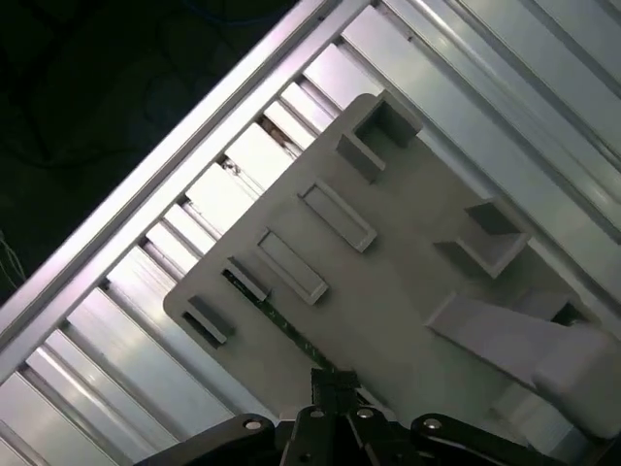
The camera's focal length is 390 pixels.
The grey holder block @ (317, 196): how wide (m)? Tell me briefly. Around 0.018 m, I'd say.
What's the distance to the grey holder block @ (317, 196) from the camera position (m)? Tell me briefly. I'd say 0.255 m.
Sanity check: how long is the grey holder block @ (317, 196) really (m)? Tell me briefly. Looks like 0.055 m.
